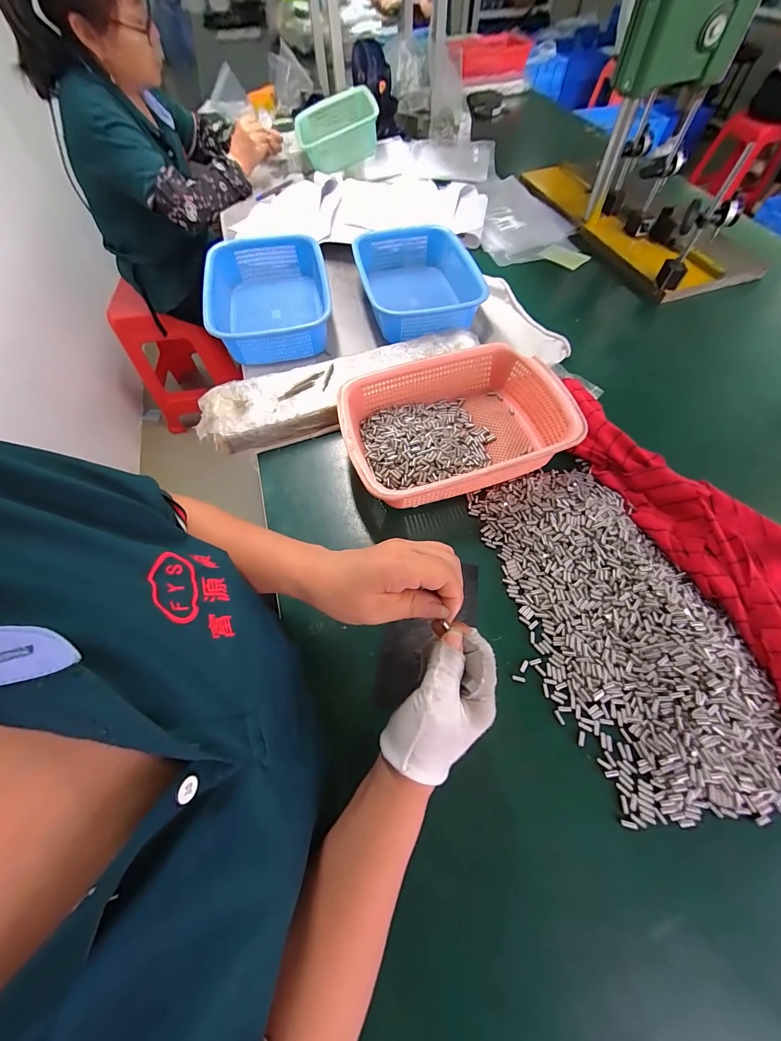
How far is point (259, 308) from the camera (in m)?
0.588
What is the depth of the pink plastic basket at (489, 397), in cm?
48.2
